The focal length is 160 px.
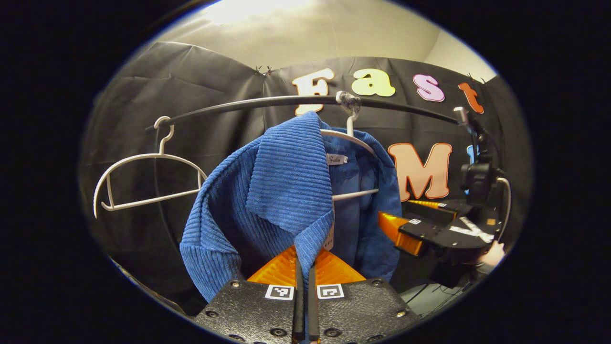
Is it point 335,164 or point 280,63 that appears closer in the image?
point 335,164

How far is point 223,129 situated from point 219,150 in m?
0.135

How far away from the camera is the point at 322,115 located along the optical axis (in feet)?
2.544

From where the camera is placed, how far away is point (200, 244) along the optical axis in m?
0.072

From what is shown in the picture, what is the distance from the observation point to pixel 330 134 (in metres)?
0.186

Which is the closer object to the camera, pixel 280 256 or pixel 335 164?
pixel 280 256

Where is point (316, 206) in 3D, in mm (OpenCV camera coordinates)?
(8, 27, 110)

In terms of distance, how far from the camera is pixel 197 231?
0.254ft

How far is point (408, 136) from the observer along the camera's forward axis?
0.534 metres

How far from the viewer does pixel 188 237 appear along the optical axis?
2.84 inches

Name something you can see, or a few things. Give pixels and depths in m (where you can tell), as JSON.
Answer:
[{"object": "blue corduroy jacket", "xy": [286, 191], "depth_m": 0.112}, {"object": "black rail", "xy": [267, 102], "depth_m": 0.216}, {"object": "empty white hanger", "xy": [148, 181]}]

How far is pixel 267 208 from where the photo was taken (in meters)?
0.111

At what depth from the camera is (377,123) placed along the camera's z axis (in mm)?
606

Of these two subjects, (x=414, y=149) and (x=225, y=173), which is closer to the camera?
(x=225, y=173)

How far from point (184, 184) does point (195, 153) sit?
16.3cm

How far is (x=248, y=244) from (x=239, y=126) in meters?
0.856

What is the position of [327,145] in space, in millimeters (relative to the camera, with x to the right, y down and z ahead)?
(31, -45, 206)

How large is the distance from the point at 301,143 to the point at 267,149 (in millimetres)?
28
